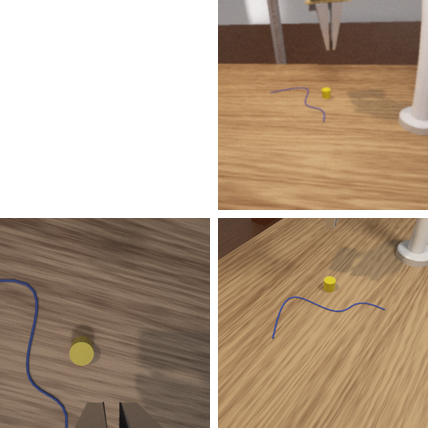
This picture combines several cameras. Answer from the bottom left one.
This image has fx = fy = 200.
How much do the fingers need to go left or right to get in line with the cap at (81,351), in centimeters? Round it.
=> left: 2 centimeters
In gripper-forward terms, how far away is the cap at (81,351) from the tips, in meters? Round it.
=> about 0.11 meters
